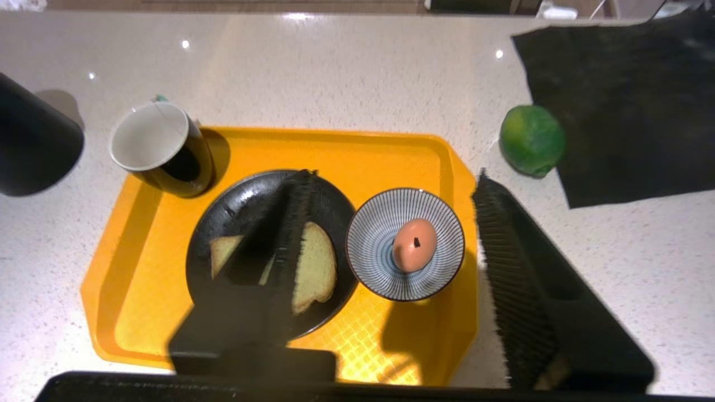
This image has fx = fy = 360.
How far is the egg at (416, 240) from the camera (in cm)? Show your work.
Real size ~ 5.6 cm
Edges: (402, 270), (427, 220)
Apparent size = sqrt((427 - 402)**2 + (270 - 220)**2) = 56 px
Depth = focal length * real size / apparent size = 360 * 5.6 / 56 = 36.0 cm
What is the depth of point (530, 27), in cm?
52.7
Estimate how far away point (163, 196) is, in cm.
46.2
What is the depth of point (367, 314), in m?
0.383
